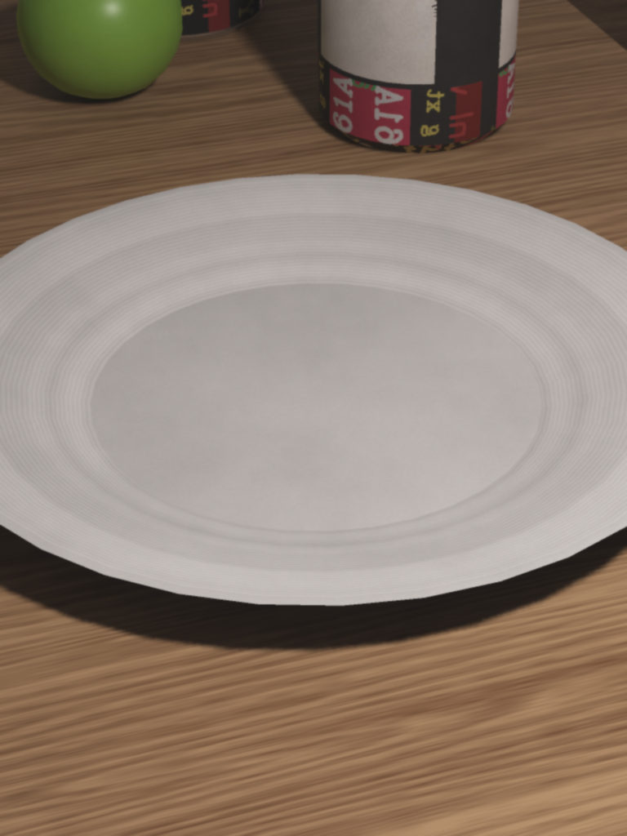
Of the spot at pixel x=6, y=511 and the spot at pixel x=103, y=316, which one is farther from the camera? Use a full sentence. Comparing the spot at pixel x=103, y=316 with the spot at pixel x=6, y=511, the object at greater depth is the spot at pixel x=103, y=316.
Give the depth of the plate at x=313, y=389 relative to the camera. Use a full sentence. The distance between the lens and the plate at x=313, y=389 is 23.0 in.
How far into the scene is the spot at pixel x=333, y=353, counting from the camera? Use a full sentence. The z-distance from the camera to the spot at pixel x=333, y=353 is 23.7 in.
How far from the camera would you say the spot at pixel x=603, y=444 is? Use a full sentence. The camera is separated from the spot at pixel x=603, y=444 by 21.5 in.
